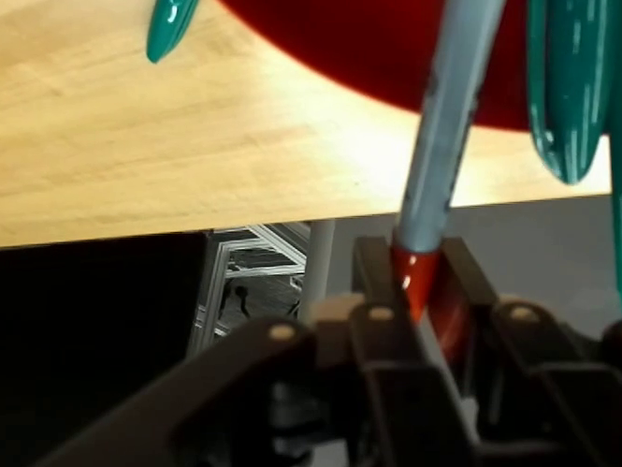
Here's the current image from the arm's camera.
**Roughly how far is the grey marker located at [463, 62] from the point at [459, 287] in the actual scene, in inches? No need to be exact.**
2

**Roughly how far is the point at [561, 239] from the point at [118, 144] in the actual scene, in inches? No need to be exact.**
63

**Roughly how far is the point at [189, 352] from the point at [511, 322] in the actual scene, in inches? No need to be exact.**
32

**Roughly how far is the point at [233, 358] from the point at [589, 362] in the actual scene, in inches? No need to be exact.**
2

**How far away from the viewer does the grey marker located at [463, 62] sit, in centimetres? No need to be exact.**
12

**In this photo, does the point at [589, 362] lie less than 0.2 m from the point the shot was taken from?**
Yes

